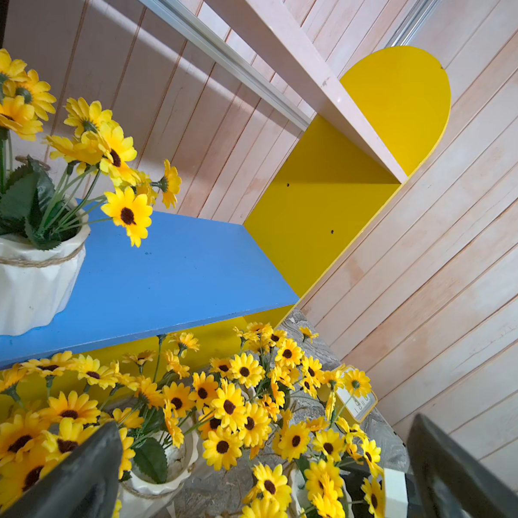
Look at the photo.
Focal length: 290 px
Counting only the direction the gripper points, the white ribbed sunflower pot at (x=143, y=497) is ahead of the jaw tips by 7.9 centimetres.
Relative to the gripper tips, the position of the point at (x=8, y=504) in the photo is lower.
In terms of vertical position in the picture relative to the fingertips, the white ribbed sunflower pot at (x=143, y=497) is further down.
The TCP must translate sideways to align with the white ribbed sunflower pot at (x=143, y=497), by 10.7 centimetres to the left.
